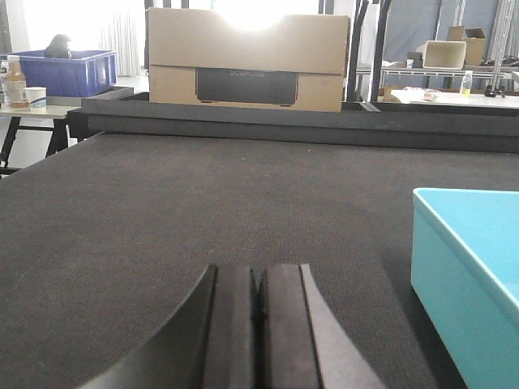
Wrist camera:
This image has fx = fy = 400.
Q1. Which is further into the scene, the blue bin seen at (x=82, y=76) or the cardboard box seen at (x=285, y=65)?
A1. the blue bin

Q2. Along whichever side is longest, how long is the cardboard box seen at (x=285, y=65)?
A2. 45 cm

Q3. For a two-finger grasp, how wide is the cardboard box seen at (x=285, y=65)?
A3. 17 cm

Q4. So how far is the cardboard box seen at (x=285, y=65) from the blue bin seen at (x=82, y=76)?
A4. 94 cm

